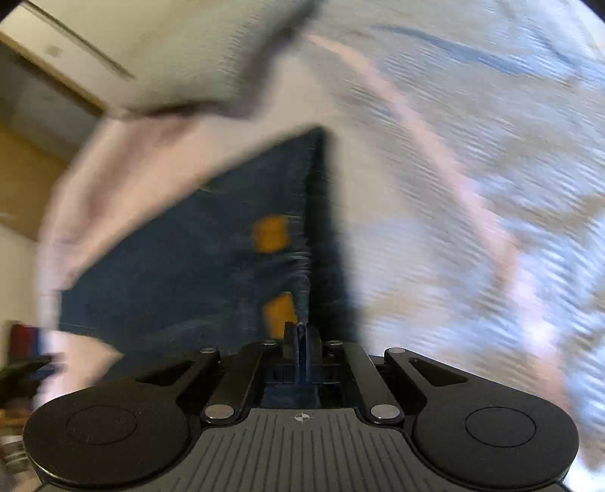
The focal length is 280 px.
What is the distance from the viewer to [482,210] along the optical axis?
162mm

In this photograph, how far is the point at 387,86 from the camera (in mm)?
230

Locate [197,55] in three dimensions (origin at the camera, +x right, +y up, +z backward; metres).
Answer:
(-0.142, 0.302, -0.303)

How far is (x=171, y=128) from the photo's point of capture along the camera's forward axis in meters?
0.443

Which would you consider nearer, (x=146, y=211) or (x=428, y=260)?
(x=428, y=260)

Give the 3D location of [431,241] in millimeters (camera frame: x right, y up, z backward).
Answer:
(91, 17, -174)

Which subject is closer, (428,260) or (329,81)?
(428,260)

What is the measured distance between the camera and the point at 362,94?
24.1cm

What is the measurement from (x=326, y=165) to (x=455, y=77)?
0.550ft

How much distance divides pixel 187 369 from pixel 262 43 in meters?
0.508

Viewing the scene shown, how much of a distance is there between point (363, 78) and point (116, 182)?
1.742ft

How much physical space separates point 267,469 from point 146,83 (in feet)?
1.737

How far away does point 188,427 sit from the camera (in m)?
0.051

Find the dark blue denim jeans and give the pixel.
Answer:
(211, 242)

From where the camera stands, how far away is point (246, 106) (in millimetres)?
344

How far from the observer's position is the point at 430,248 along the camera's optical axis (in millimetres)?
173

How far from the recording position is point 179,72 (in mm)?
317
